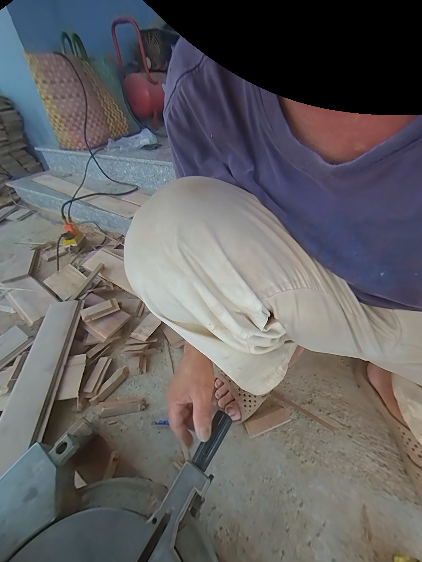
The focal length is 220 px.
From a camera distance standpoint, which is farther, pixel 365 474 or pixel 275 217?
pixel 365 474

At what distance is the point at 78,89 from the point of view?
3.674 feet

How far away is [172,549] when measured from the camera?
0.26 metres

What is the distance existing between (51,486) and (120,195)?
103.7 cm

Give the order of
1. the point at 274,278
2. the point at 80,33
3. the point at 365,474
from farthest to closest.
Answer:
the point at 80,33, the point at 365,474, the point at 274,278

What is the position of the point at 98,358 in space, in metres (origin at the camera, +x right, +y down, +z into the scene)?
(-0.281, 0.195, 0.561)

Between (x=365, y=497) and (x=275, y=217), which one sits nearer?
(x=275, y=217)

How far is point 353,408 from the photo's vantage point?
44.7 centimetres

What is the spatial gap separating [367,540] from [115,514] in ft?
1.17

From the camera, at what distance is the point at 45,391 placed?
505 mm

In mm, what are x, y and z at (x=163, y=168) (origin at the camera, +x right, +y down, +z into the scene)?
(-210, -501, 1001)

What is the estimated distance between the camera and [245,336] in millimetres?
201

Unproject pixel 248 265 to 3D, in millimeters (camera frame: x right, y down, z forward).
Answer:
(30, -13, 182)

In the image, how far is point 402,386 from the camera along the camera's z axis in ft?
1.21

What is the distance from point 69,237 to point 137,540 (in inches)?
37.49

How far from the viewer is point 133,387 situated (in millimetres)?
511

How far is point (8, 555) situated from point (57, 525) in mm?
52

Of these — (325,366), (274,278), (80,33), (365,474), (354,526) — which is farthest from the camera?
(80,33)

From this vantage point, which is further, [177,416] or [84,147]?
[84,147]

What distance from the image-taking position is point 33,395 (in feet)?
1.61

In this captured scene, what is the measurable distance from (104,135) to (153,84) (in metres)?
0.54

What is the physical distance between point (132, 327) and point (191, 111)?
545 mm

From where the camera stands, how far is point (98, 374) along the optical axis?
20.69 inches
